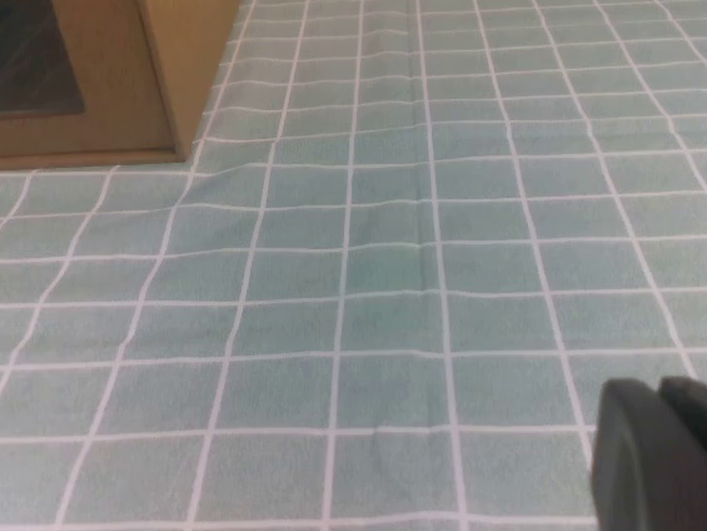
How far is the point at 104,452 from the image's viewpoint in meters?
0.278

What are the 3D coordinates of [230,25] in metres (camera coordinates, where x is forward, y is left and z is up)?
(0.578, 0.092, 0.180)

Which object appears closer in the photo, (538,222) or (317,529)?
(317,529)

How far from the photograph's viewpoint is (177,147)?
43.4cm

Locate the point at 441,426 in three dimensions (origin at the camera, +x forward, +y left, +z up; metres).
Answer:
(0.276, -0.032, -0.059)

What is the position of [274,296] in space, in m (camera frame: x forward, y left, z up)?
(0.339, 0.035, -0.014)

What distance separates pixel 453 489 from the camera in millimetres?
255

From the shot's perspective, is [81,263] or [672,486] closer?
[672,486]

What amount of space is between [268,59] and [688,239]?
0.313m

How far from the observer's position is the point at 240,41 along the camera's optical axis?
1.846ft

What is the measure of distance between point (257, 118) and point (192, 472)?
26.0 centimetres

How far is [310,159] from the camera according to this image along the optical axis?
428 mm

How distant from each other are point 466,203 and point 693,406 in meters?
0.290

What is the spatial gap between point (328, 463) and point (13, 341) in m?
0.155

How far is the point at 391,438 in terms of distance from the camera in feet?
0.895

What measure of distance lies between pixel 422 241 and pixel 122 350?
0.477 ft

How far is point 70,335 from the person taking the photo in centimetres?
32.9

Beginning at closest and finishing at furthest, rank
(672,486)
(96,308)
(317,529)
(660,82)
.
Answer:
(672,486)
(317,529)
(96,308)
(660,82)

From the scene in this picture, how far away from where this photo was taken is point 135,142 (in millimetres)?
435

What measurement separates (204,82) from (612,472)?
0.436m

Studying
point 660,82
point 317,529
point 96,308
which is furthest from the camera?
point 660,82

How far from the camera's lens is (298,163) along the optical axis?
425 mm
